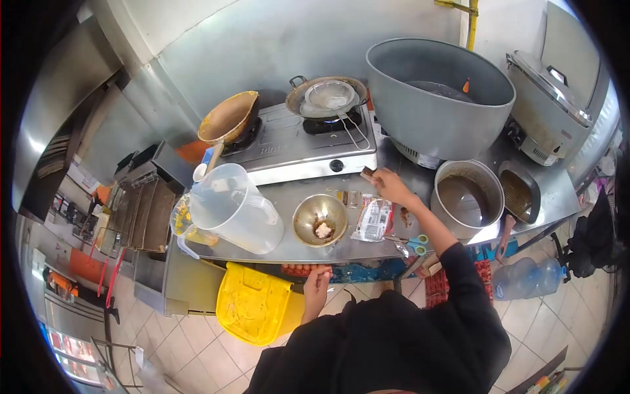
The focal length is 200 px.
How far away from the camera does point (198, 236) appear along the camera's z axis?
2.029ft

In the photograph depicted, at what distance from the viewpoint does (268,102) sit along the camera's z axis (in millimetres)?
887

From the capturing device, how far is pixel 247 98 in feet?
2.472

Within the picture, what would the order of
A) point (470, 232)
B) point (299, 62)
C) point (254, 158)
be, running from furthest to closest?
point (299, 62), point (254, 158), point (470, 232)

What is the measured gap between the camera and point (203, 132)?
2.434 feet

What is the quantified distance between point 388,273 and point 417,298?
29.1 centimetres

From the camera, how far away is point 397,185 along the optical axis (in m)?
0.446

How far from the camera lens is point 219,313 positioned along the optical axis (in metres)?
0.862

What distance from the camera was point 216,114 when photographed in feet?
2.491

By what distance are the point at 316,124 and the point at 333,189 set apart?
0.792 feet

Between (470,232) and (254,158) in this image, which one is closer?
(470,232)

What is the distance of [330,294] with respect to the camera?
124.9 centimetres

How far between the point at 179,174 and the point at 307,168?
2.237 feet

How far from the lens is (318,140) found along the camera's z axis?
0.677 metres

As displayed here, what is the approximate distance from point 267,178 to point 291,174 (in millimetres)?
97

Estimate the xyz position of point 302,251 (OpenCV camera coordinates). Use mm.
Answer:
(-69, 188, 691)

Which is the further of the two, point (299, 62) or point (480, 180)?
point (299, 62)

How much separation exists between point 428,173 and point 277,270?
3.348ft

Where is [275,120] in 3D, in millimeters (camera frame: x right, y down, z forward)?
(-194, -320, 785)

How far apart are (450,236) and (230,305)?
1041mm

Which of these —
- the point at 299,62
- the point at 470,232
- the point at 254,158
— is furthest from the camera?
the point at 299,62

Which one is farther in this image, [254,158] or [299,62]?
[299,62]

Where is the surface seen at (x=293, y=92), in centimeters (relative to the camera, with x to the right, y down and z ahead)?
(-11.0, -39.9, 68.5)
